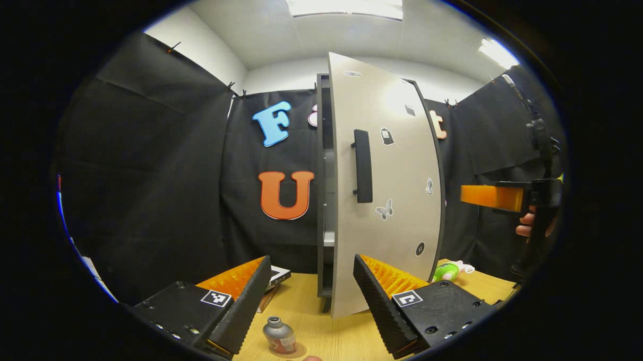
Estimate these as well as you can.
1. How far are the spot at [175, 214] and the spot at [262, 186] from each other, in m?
0.522
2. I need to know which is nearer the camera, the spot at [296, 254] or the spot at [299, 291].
spot at [299, 291]
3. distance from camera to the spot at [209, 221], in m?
0.749
